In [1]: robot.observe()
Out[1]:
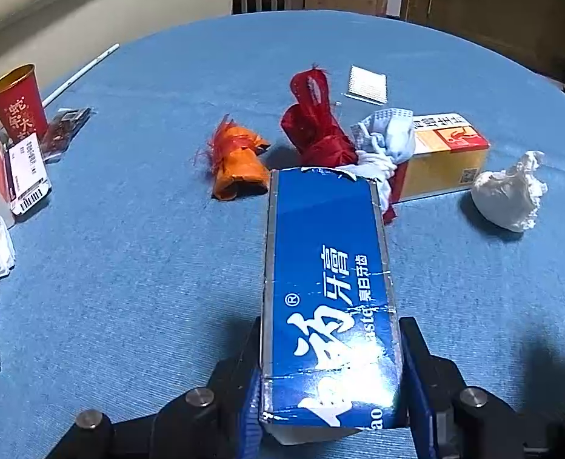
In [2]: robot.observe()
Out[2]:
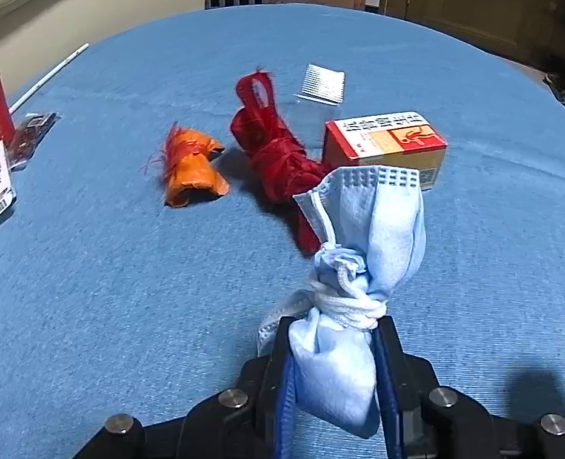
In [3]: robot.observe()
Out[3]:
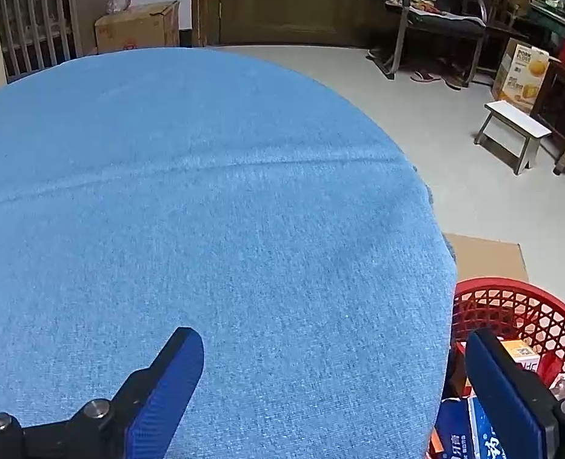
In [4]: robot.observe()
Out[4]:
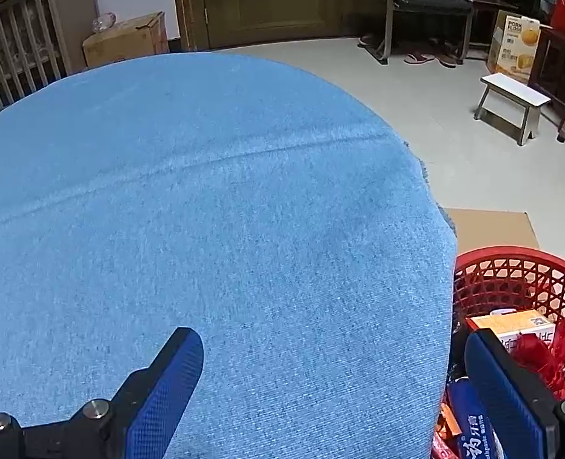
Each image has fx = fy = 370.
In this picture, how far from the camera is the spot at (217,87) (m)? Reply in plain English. Maybe 0.480 m.
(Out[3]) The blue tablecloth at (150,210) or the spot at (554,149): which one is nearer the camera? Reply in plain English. The blue tablecloth at (150,210) is in front.
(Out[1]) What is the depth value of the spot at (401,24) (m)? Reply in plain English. 0.590 m from the camera.
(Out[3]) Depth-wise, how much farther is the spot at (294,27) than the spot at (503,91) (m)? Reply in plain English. About 0.435 m.
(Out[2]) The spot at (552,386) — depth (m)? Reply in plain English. The depth is 0.167 m.
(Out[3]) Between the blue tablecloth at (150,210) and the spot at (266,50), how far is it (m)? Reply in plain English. Around 2.356 m, point to point.
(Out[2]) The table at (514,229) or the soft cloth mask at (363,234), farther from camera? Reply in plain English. The table, it's more distant.
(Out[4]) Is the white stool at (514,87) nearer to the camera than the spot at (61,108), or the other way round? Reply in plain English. It's the spot at (61,108).
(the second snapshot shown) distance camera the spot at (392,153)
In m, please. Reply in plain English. Looks like 0.240 m.
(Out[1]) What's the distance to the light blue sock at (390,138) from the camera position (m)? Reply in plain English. Maybe 0.214 m.
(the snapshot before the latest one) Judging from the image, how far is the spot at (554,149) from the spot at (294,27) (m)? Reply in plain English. It comes to 1.894 m.
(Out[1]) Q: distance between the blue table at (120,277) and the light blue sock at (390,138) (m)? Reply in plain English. I get 0.195 m.
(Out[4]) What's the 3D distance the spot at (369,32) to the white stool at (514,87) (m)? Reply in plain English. Around 1.427 m.
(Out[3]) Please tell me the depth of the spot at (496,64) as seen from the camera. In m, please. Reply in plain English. It's 2.207 m away.
